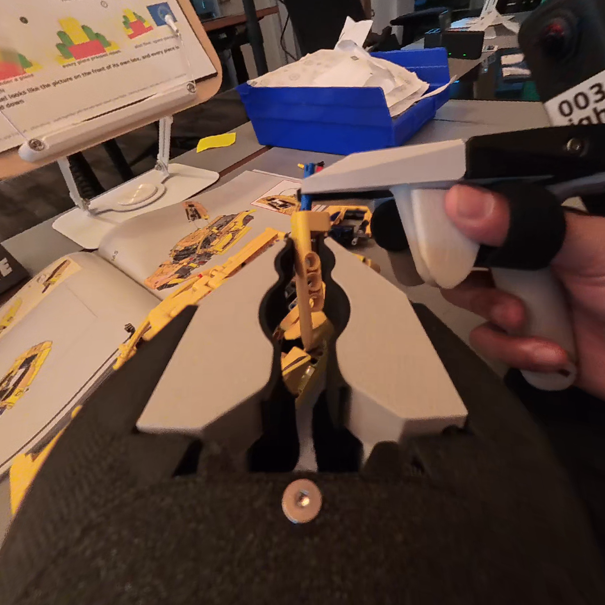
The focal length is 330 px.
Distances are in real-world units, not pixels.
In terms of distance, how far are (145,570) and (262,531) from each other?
15 mm

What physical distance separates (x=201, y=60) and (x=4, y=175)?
27.4 centimetres

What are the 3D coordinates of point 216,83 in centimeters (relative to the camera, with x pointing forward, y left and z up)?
(44.1, 12.1, 31.1)

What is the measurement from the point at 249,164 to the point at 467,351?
1.783ft

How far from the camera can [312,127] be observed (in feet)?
1.625

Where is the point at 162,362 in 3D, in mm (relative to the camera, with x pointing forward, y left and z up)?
(79, 33, -13)

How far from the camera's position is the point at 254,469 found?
206 millimetres

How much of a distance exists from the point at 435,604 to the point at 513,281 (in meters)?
0.145

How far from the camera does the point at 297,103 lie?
0.476 meters

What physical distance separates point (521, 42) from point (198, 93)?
39.7 centimetres

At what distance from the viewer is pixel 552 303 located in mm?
151

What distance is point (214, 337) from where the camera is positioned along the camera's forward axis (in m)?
0.086

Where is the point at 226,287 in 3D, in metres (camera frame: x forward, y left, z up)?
(0.102, 0.023, 0.005)

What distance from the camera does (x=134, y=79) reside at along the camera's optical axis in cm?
37.7

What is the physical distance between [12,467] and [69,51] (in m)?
0.400

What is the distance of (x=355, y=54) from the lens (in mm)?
486

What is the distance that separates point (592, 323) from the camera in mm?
149

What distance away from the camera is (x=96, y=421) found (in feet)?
0.223
